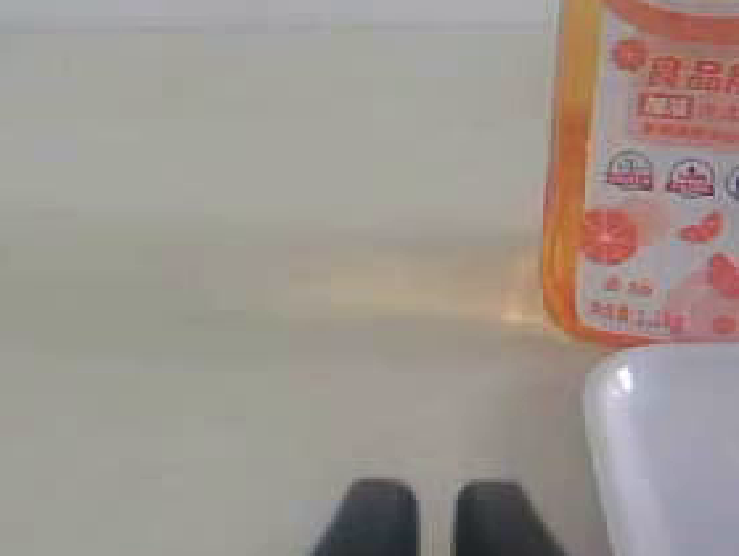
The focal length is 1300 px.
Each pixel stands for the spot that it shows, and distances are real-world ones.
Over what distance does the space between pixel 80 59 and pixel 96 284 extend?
0.612 ft

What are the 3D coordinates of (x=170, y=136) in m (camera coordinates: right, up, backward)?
(-0.082, 0.059, -0.548)

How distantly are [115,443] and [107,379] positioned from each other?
3.1 centimetres

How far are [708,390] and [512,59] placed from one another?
0.253m

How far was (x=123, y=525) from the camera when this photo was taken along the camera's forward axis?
36.4cm

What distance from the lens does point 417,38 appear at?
2.064 ft

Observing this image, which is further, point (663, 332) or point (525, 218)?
point (525, 218)

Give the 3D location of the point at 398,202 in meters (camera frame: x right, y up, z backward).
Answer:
(0.011, 0.029, -0.503)

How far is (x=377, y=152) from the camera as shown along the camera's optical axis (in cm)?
53.6

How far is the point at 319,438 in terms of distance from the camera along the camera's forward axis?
0.392m

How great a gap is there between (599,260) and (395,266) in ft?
0.325

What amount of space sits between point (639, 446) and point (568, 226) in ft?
0.226

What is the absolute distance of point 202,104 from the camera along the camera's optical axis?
0.573 metres

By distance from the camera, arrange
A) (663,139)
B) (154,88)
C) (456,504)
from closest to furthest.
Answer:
1. (456,504)
2. (663,139)
3. (154,88)

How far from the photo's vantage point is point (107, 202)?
505 millimetres

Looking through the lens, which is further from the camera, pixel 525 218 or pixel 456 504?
pixel 525 218

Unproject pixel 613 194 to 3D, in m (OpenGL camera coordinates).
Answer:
(0.070, 0.024, -0.371)

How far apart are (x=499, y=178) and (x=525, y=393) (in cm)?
13.3

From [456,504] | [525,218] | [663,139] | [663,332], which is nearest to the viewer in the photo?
[456,504]

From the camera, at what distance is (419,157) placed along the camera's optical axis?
0.531 metres

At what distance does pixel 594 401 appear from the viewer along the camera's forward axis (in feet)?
1.288

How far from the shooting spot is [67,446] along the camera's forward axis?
0.392m
